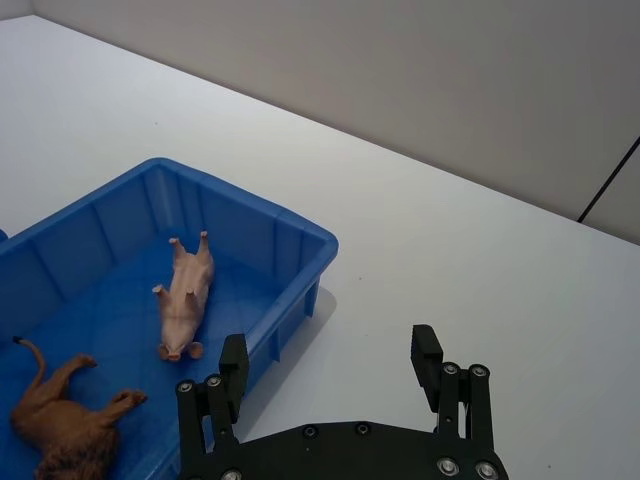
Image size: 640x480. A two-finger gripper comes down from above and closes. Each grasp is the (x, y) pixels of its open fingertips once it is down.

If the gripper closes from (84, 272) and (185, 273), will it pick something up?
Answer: No

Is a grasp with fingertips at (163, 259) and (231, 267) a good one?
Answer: Yes

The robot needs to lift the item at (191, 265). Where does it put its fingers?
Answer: [[150, 305], [220, 309]]

